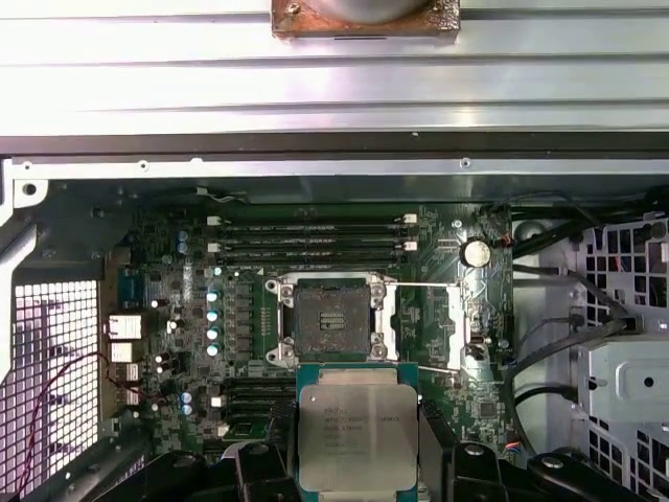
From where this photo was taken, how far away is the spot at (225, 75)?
About 6.7 in.
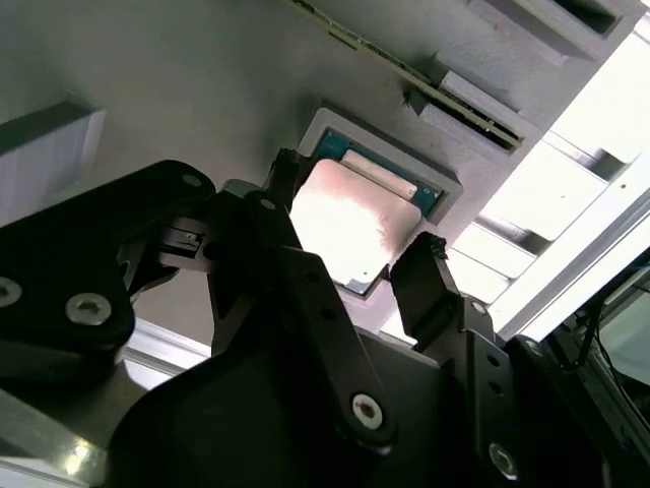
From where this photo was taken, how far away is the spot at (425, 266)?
About 5.3 in.
